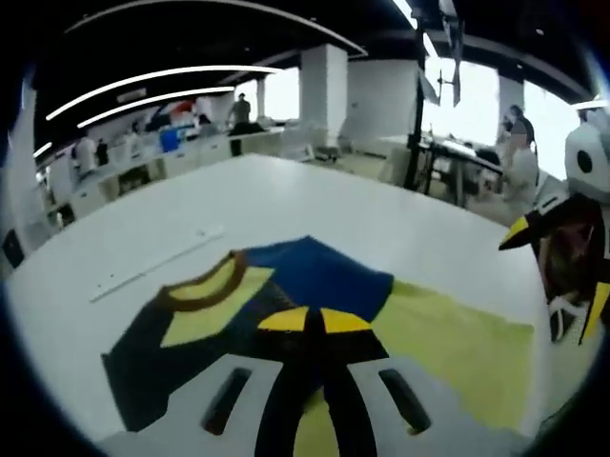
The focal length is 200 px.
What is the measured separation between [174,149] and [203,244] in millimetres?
2116

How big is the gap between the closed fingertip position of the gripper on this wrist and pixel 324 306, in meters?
0.085

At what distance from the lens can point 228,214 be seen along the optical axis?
0.391 m

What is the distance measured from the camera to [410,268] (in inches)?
10.06

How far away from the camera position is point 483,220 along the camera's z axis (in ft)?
1.236

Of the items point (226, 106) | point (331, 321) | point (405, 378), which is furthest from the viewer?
point (226, 106)

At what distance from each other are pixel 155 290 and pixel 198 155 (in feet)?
6.846

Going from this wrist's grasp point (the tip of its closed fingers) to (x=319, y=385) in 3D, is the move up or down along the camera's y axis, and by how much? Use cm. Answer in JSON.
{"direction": "down", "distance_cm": 8.2}

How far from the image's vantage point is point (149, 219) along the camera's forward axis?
1.231 feet

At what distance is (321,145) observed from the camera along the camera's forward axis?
3.792 meters

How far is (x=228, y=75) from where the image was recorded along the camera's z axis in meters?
4.648

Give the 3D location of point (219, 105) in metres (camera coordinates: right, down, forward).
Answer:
(-3.011, -3.834, 5.218)

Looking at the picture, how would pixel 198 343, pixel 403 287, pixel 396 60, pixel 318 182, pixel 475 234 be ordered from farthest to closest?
pixel 396 60
pixel 318 182
pixel 475 234
pixel 403 287
pixel 198 343

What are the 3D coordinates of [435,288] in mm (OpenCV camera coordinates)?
(159, 84, 218)

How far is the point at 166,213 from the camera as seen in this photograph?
40.1cm

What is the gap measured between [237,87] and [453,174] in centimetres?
681.4

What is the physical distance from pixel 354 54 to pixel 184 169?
15.379ft

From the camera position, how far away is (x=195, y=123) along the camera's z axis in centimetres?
466.8

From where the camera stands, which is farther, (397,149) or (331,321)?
(397,149)

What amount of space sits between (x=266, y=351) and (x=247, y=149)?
11.456 feet

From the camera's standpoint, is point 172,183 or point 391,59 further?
point 391,59

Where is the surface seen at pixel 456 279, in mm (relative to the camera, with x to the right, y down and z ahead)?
(204, 80, 226)

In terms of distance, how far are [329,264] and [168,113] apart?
6608 mm

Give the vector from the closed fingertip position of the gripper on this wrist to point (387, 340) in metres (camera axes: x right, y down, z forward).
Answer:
(0.076, 0.064, 0.039)

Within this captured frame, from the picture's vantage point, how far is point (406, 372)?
46mm

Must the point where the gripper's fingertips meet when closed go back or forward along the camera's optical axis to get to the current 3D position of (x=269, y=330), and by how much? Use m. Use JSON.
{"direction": "back", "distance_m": 0.040}

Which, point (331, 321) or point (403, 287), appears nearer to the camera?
point (331, 321)
